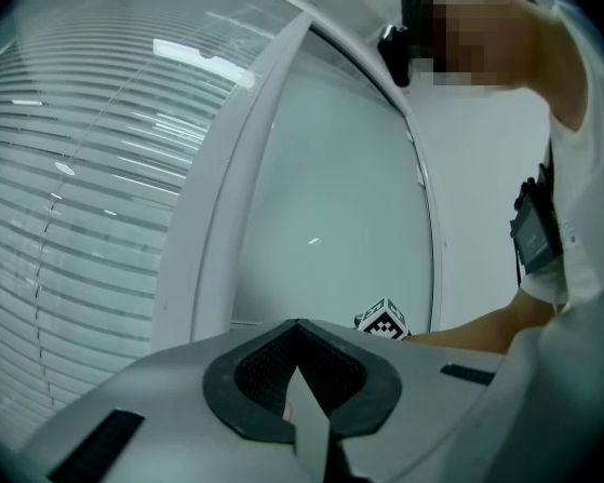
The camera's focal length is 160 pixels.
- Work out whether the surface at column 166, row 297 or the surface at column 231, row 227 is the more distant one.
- That's the surface at column 231, row 227.
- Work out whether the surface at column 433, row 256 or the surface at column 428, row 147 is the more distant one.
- That's the surface at column 428, row 147.
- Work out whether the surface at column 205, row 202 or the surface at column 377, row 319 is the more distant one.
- That's the surface at column 377, row 319.
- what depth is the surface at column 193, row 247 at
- Estimated at 15.4 cm.
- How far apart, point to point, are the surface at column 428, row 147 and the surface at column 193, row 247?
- They're about 158.6 cm apart.
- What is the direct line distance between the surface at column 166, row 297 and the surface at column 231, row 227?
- Close to 10.7 cm.
